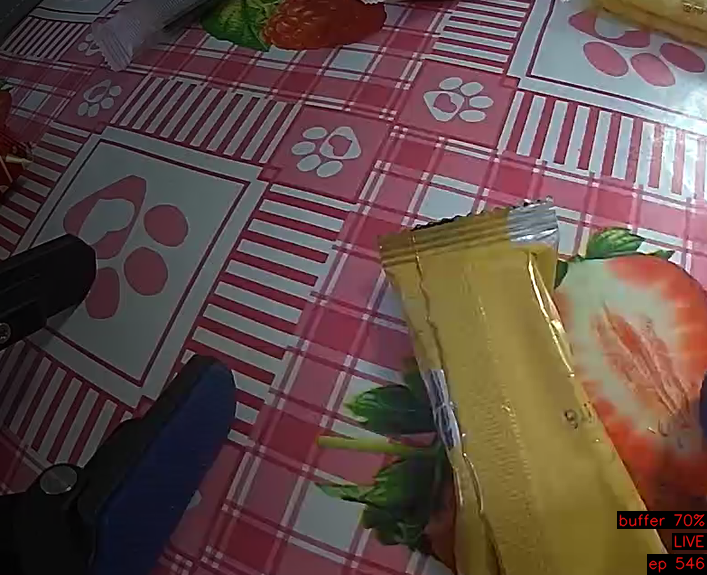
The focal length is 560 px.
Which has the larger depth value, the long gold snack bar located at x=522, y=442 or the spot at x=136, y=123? spot at x=136, y=123
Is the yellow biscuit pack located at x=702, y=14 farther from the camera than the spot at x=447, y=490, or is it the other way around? yellow biscuit pack located at x=702, y=14
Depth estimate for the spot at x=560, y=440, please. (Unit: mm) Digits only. 92
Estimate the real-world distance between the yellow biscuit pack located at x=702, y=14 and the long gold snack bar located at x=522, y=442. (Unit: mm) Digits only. 144
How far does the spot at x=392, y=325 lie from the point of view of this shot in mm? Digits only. 123
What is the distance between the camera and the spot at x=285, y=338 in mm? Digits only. 126
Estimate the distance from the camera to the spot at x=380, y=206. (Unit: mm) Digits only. 138
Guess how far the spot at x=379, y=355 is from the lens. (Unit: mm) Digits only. 121
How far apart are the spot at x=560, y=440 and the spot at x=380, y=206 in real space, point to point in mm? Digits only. 73
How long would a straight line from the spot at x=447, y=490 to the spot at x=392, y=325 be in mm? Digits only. 38
